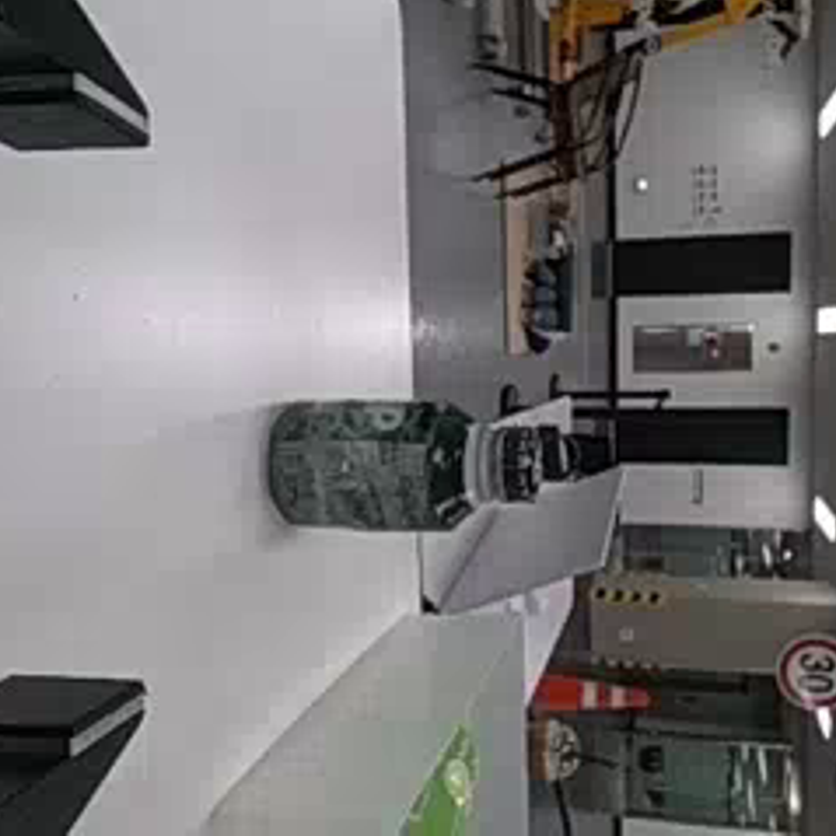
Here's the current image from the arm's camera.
From this photo, how wide is the green bottle at (379, 463)? A rough figure will do.
Answer:
6 cm
How long does the green bottle at (379, 463) measure from end to end? A rough figure will do.
Answer:
13 cm
Depth reading at the green bottle at (379, 463)? A rough figure will do.
Answer:
36 cm
